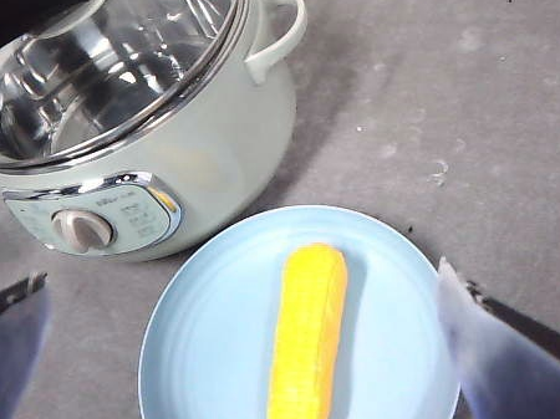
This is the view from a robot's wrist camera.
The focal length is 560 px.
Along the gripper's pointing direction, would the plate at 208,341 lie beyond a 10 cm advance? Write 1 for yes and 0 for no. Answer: 1
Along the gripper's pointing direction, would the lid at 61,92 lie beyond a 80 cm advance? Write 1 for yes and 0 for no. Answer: 0
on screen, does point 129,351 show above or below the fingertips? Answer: below
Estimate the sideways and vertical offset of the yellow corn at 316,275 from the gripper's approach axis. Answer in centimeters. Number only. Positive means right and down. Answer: [+4.3, +10.7]
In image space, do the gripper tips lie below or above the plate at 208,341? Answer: above
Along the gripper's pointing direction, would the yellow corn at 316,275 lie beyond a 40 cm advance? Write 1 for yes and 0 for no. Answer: 0
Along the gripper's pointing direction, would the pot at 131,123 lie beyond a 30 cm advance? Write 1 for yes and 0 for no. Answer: 0
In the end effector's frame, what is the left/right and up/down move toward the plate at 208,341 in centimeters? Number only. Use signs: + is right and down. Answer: [-2.6, +16.8]
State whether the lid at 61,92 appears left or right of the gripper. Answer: left
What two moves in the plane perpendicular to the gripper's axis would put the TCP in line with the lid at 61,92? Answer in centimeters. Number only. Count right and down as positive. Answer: [-16.2, +3.3]
